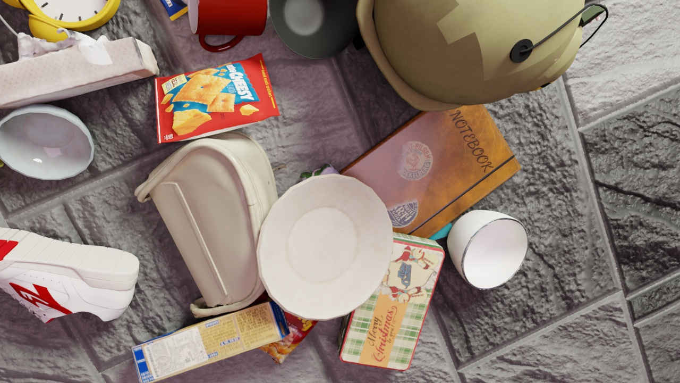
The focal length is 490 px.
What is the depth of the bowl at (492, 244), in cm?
71.7
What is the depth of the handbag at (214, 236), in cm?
66.1
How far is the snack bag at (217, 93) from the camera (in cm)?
61.1
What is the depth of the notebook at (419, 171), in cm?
72.2
